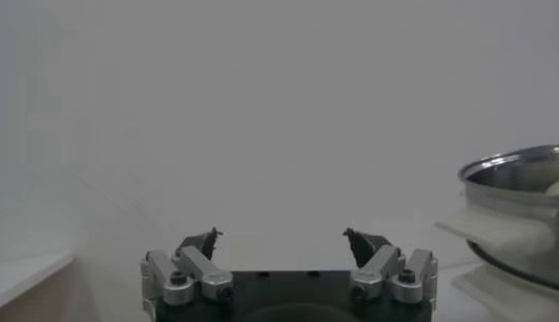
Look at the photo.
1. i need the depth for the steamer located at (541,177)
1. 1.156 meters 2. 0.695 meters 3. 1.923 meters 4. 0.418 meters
4.
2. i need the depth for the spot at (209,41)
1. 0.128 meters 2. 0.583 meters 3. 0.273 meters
2.
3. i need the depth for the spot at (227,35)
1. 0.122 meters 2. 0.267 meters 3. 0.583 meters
3.
